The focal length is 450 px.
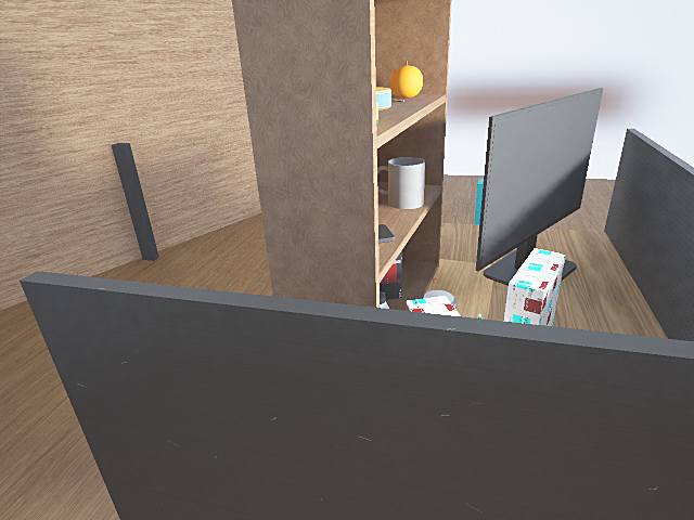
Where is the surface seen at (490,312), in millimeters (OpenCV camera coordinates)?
(332, 121, 1037)

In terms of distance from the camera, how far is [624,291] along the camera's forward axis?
108.9 cm

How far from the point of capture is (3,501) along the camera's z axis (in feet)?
5.51

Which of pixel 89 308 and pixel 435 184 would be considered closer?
pixel 89 308

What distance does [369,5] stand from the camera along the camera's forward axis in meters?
0.55

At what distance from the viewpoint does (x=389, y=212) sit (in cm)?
98.3

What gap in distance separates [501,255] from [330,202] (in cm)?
53.7

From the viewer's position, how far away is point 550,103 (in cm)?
99.2

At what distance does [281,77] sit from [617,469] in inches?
23.09

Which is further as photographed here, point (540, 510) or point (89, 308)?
point (89, 308)

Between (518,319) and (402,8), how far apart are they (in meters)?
0.72

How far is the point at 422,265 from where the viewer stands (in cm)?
122.6

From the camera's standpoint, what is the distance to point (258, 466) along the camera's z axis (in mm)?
460

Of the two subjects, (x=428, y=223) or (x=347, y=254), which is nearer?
(x=347, y=254)

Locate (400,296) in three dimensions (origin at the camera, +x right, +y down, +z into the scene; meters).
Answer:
(0.129, 0.087, 1.077)

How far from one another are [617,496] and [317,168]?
520mm

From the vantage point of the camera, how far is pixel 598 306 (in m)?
1.04
